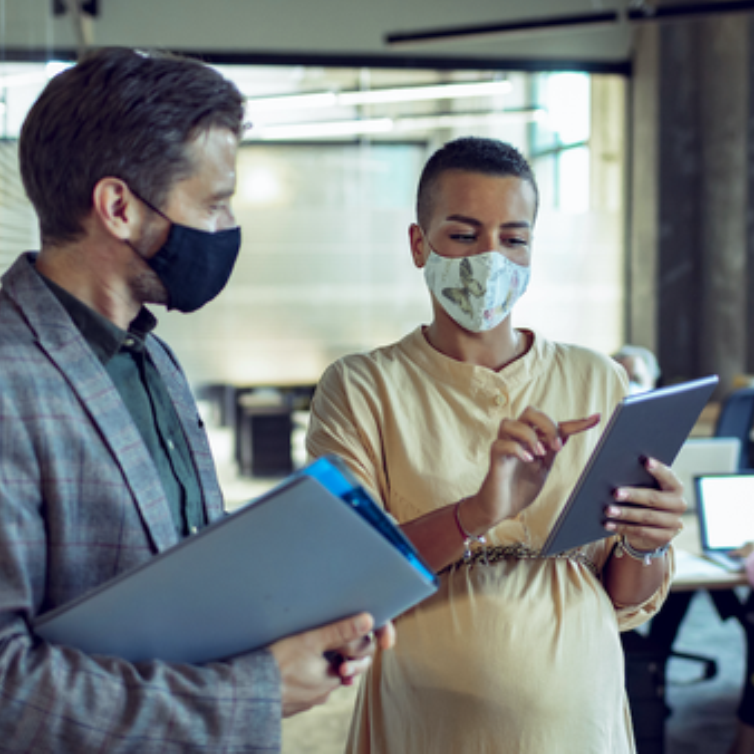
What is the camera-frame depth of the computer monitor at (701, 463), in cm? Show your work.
Edges: (692, 438), (692, 510)
True size across the line of sight ≈ 25.2 cm
Apparent size = 510 - 438 = 72 px
Focal length ≈ 1090 px
Distance = focal length × true size / apparent size = 1090 × 25.2 / 72 = 381.5 cm
